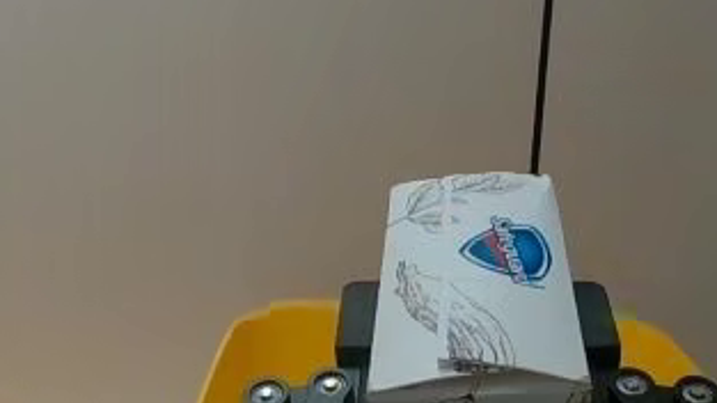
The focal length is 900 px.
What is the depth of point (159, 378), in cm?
45.5
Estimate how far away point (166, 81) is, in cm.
42.1
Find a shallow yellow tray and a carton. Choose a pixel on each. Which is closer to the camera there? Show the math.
Shallow yellow tray: at (287, 342), depth ≈ 42.3 cm
Carton: at (479, 376), depth ≈ 14.5 cm
Comparison: 14.5 < 42.3
Answer: carton
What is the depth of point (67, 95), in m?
0.42
